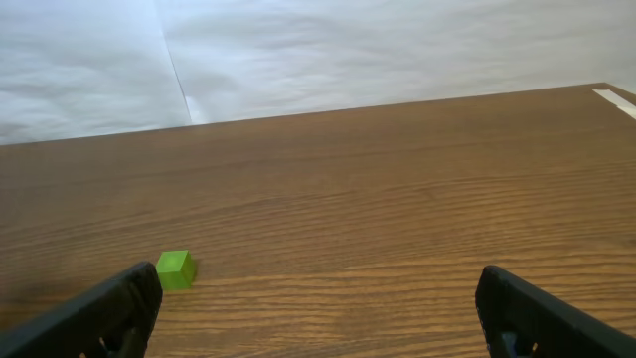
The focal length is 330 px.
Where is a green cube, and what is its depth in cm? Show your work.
Location: (175, 265)
Opposite edges: (175, 251), (175, 289)
Span in pixels = 289 - 251 = 38 px
Actual span ~ 3.6 cm
Depth = focal length * actual span / span in pixels = 330 * 3.6 / 38 = 31.3 cm
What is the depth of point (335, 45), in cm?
55.4
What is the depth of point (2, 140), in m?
0.640
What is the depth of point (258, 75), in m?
0.579
